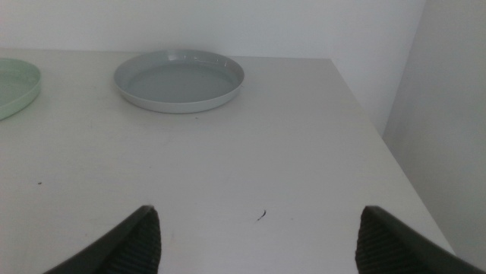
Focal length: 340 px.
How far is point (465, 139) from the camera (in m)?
0.488
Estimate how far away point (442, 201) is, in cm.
53.7
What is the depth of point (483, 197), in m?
0.449
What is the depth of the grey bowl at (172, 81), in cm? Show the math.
True size ≈ 18.1 cm
Edges: (115, 81), (242, 81)
Size in pixels = 242 − 115 = 127 px
Depth = focal length × true size ÷ size in pixels = 340 × 18.1 ÷ 127 = 48.5 cm
